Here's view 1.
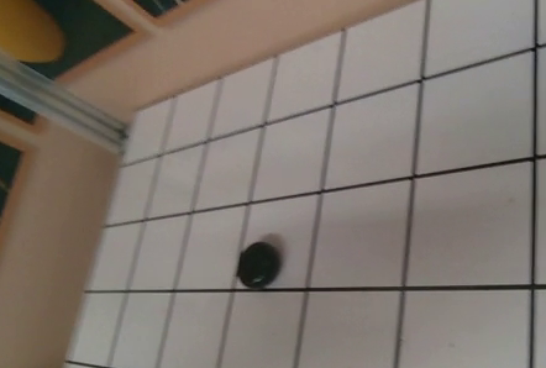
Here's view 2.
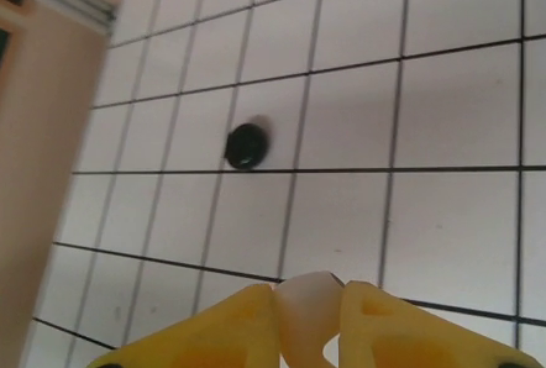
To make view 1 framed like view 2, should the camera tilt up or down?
down
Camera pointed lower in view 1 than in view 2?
no
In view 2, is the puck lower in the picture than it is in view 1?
no
